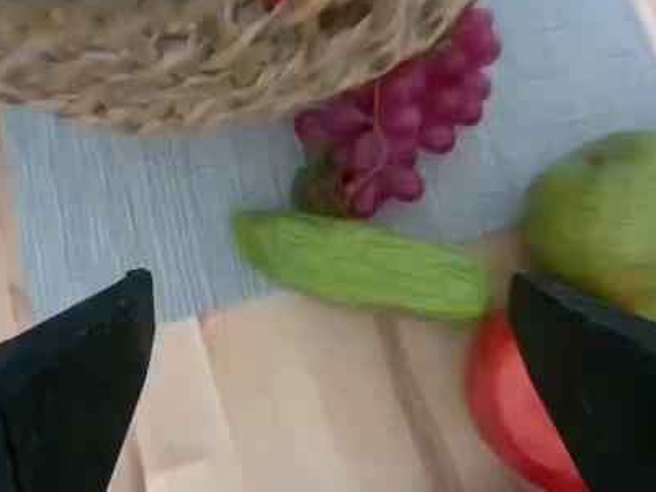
Q1. In a swap of the red tomato at pixel [514, 425] and the green cucumber, is the red tomato at pixel [514, 425]'s trip across the image toward the left or right?
A1. left

Q2. Split the photo with one vertical cut so the red tomato at pixel [514, 425] and the green cucumber land in different parts: is the red tomato at pixel [514, 425] in the right or left part?
A2. right

Q3. Which of the green cucumber or the red tomato at pixel [514, 425] has the larger y coordinate if y increases downward in the image?
A3. the red tomato

Q4. Scanning the photo from top to bottom, which of the green cucumber or the red tomato at pixel [514, 425] would you reach first?
A4. the green cucumber

